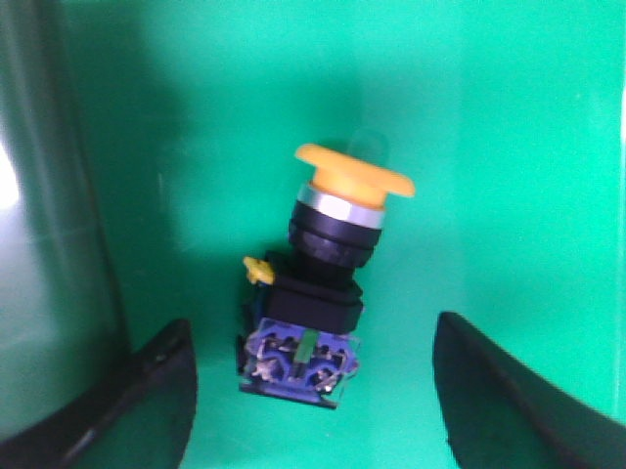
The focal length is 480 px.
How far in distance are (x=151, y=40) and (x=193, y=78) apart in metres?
0.01

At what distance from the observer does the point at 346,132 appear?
0.479ft

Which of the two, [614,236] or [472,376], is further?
[614,236]

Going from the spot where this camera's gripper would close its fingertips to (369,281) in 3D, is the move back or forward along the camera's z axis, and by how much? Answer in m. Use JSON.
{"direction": "forward", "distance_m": 0.040}

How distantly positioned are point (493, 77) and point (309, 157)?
0.07 meters

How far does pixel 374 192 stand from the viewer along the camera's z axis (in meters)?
0.13

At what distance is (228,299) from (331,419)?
0.189ft

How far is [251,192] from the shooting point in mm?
141

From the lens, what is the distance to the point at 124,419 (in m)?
0.08

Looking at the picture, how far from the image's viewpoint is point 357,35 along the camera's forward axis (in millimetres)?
144

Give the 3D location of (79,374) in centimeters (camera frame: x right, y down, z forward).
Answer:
(-4.5, 3.0, 9.5)

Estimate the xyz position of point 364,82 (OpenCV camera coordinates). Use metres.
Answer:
(0.016, -0.043, 0.146)

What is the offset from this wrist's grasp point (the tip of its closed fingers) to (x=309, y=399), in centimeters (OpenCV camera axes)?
(-0.3, 1.8, 2.2)

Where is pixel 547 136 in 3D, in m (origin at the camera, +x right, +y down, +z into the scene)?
(0.082, -0.030, 0.167)

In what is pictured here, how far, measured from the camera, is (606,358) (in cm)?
18.9

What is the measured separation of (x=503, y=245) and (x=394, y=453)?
0.08 metres

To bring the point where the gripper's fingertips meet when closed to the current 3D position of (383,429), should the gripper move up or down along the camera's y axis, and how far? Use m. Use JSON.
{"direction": "down", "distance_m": 0.041}

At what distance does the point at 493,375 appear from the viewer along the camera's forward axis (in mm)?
85

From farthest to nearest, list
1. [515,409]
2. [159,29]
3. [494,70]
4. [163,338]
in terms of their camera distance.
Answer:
[494,70] → [159,29] → [163,338] → [515,409]

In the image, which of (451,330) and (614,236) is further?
(614,236)

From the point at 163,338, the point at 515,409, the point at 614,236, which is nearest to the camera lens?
the point at 515,409

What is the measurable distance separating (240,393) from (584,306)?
13.1cm

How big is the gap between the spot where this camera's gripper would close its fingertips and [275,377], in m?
0.02

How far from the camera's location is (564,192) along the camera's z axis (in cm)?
17.3

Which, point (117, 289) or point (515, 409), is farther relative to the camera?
point (117, 289)

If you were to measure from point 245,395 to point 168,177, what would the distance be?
71 mm

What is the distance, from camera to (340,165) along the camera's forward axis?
125mm
